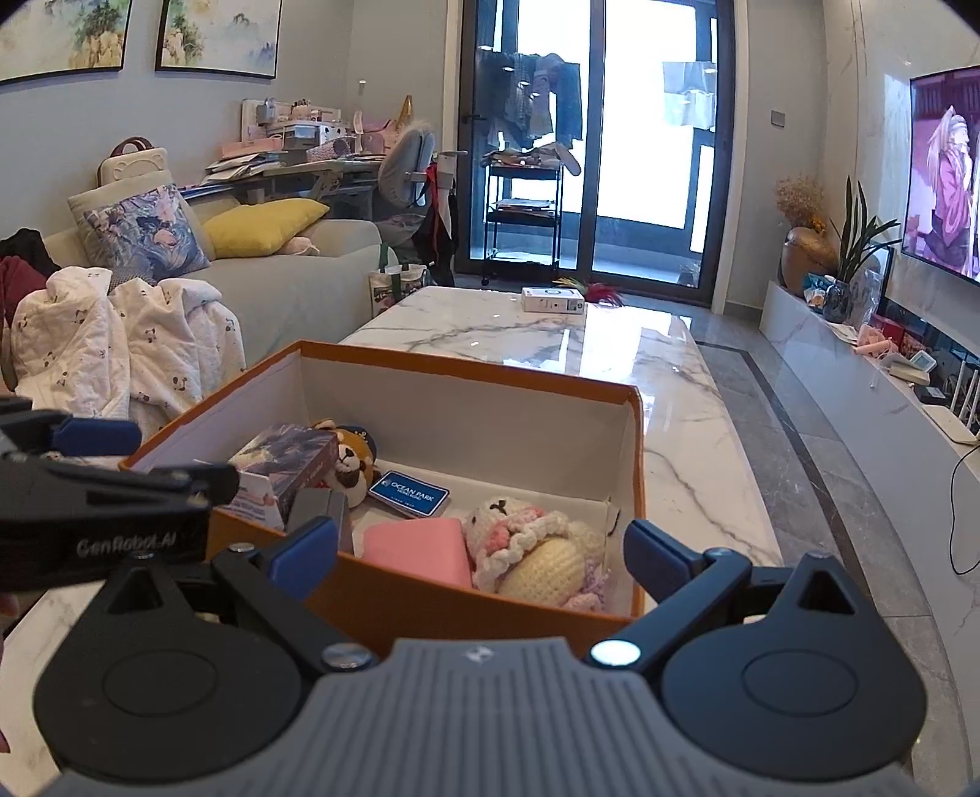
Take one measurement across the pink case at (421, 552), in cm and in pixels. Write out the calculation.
Physical size ≈ 7.0 cm
Edge pixels: (362, 552), (466, 552)
Size in the image = 466 - 362 = 104 px
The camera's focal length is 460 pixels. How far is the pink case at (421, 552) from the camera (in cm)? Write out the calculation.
Distance = focal length · physical size / size in the image = 460 · 7.0 / 104 = 31.0 cm
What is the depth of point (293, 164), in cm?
180.4
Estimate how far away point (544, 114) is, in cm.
259.3
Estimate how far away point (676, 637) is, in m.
0.060
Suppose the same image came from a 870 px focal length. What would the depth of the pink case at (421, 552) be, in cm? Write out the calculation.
Distance = focal length · physical size / size in the image = 870 · 7.0 / 104 = 58.6 cm
